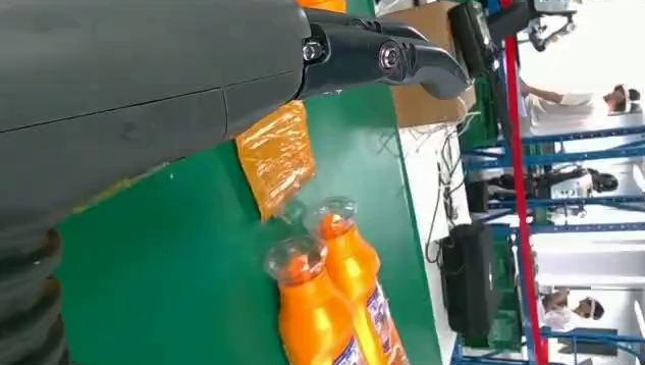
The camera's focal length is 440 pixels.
what is distance of the spot at (163, 282) to the camera
[cm] Answer in JSON. -> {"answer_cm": 33.7}
what is distance of the spot at (91, 339) to the camera
[cm] Answer in JSON. -> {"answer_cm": 28.5}
what is distance of the spot at (77, 271) to the camera
[cm] Answer in JSON. -> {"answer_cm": 28.2}
what is distance of the spot at (473, 321) to the camera
[cm] Answer in JSON. -> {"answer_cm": 104.6}
what is distance of the spot at (189, 165) to the camera
[cm] Answer in JSON. -> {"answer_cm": 36.8}
what is distance of the spot at (304, 265) to the camera
[cm] Answer in JSON. -> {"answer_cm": 41.5}
Estimate the distance that separates the spot at (304, 265) and the spot at (163, 282). [cm] Answer in JSON. -> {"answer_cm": 12.9}
how far away is the spot at (155, 202) from the camera in this shot
[cm] Answer in JSON. -> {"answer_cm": 33.6}
